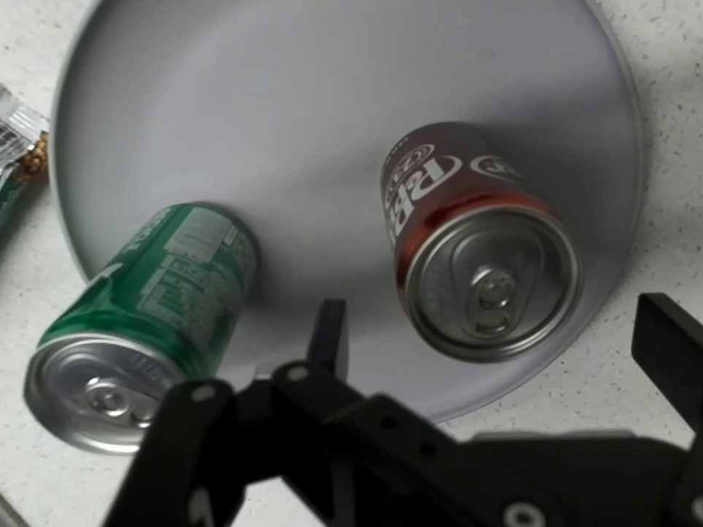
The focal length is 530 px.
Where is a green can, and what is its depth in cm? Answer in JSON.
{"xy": [167, 285], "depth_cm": 18.9}
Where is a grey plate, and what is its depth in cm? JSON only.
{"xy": [284, 86], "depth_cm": 23.2}
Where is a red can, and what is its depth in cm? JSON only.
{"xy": [445, 190], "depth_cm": 16.6}
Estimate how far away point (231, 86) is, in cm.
23.1
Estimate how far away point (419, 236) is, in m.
0.16
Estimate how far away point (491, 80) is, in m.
0.23
